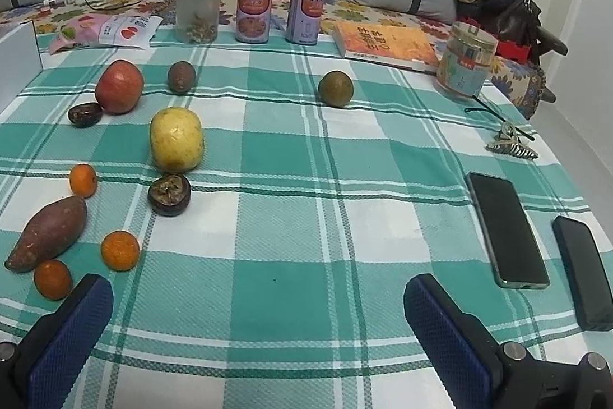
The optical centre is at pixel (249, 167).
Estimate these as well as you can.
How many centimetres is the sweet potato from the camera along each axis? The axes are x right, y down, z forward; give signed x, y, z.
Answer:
(-16.1, 3.7, 24.9)
